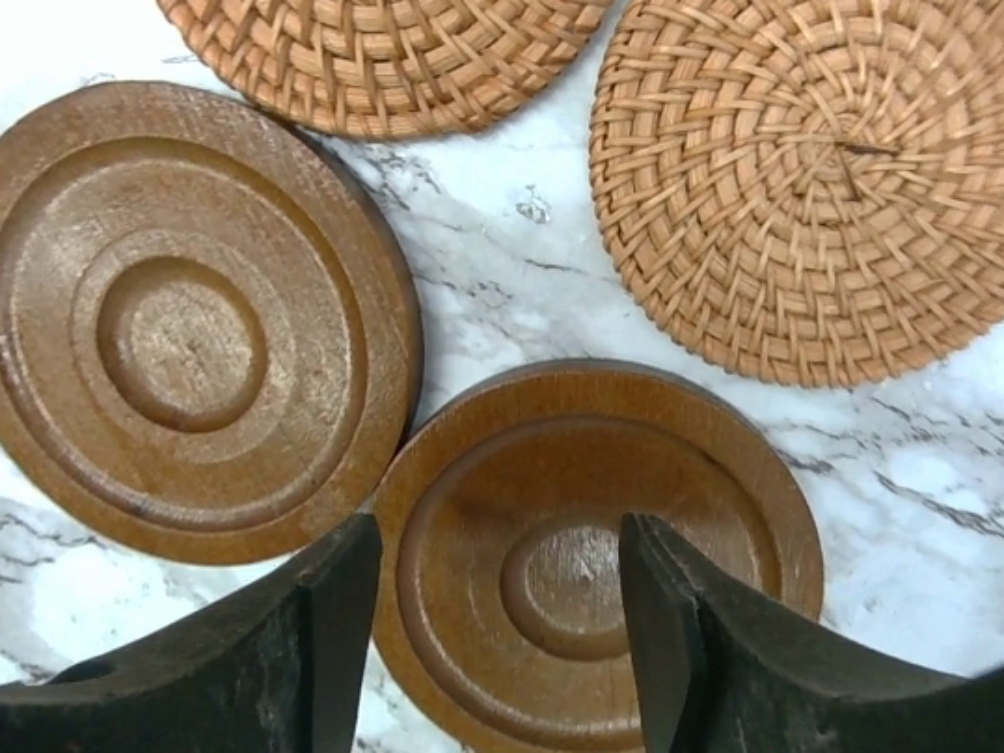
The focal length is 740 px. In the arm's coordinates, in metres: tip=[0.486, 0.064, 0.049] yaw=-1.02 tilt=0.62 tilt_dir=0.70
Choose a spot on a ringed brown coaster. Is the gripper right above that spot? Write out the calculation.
Ringed brown coaster: at (502, 506)
Spot straight below the gripper: (511, 487)
Offset right in the picture ≈ -0.002 m
Offset up in the picture ≈ -0.006 m
Picture right, in the arm's axes = (cos(yaw), sin(yaw)) = (cos(-1.02), sin(-1.02)) = (0.523, -0.852)
Picture up, in the arm's axes = (-sin(yaw), cos(yaw)) = (0.852, 0.523)
Move = offset right * picture right + offset up * picture up = -0.002 * (0.523, -0.852) + (-0.006) * (0.852, 0.523) = (-0.006, -0.001) m
New position = tip + move = (0.486, 0.064) + (-0.006, -0.001) = (0.480, 0.063) m
Length of the move = sqrt((-0.006)^2 + (-0.001)^2) = 0.006 m
Lined up (within 0.02 m)? 0.006 < 0.02, so yes
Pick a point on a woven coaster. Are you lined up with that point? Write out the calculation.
Woven coaster: at (352, 60)
Spot straight below the gripper: (511, 487)
Offset right in the picture ≈ -0.032 m
Offset up in the picture ≈ 0.091 m
Picture right, in the arm's axes = (cos(yaw), sin(yaw)) = (cos(-1.02), sin(-1.02)) = (0.523, -0.852)
Picture up, in the arm's axes = (-sin(yaw), cos(yaw)) = (0.852, 0.523)
Move = offset right * picture right + offset up * picture up = -0.032 * (0.523, -0.852) + 0.091 * (0.852, 0.523) = (0.061, 0.075) m
New position = tip + move = (0.486, 0.064) + (0.061, 0.075) = (0.547, 0.139) m
Length of the move = sqrt(0.061^2 + 0.075^2) = 0.097 m
Lined up (within 0.02 m)? 0.097 >= 0.02, so no
